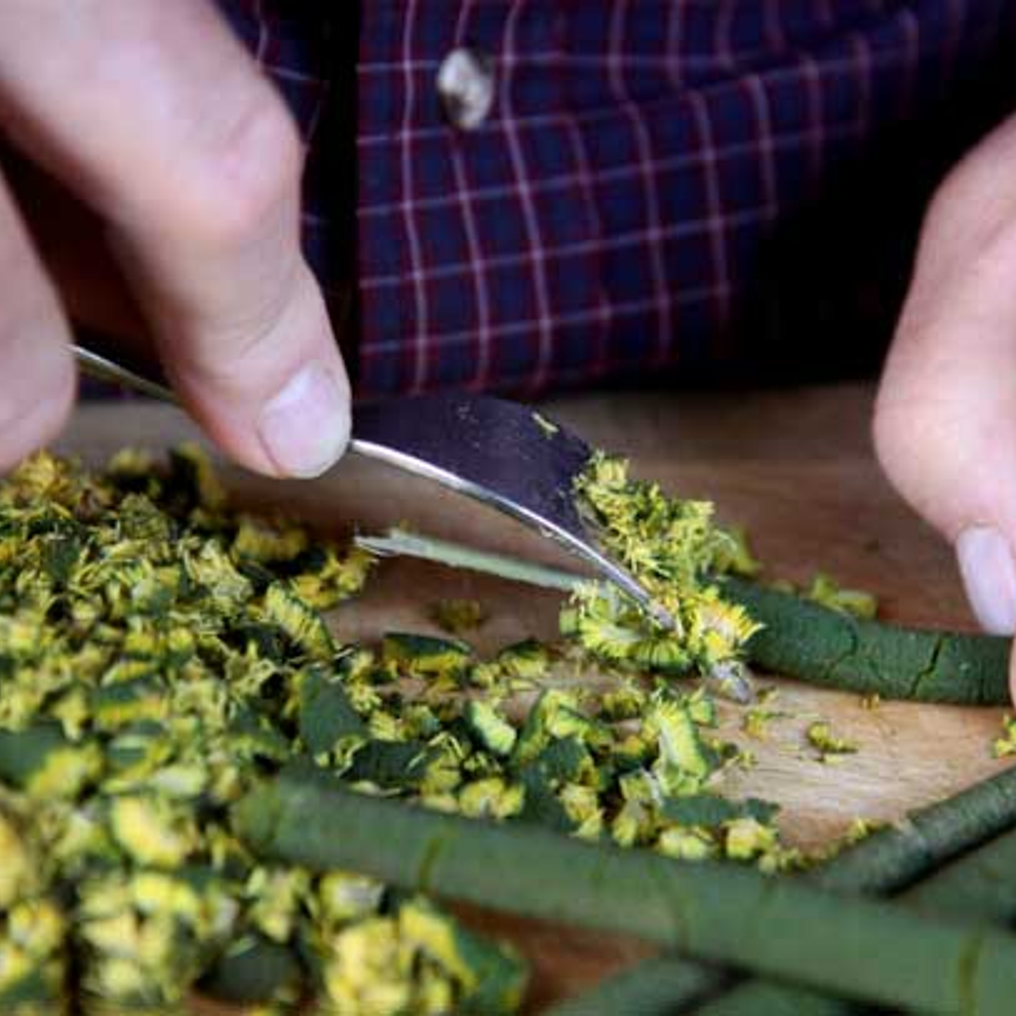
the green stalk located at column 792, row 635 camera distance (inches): 13.4
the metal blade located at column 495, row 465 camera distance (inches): 13.2
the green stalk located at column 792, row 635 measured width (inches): 0.4
